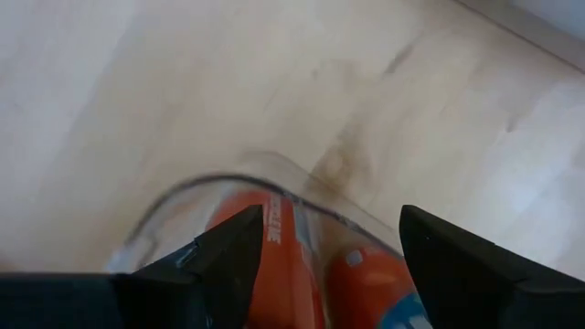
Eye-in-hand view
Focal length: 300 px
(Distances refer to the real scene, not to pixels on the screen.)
The straight-line distance between the spot at (x=322, y=52) and the spot at (x=393, y=123) is 3 inches.
The straight-line distance between the spot at (x=558, y=58) and the spot at (x=130, y=114) is 11 inches.
The straight-line distance between the spot at (x=500, y=115) and the spot at (x=375, y=15) is 4 inches.
The distance from the camera to the spot at (x=130, y=114) is 8 inches.
The spot at (x=322, y=52) appears at a camera distance of 7 inches.
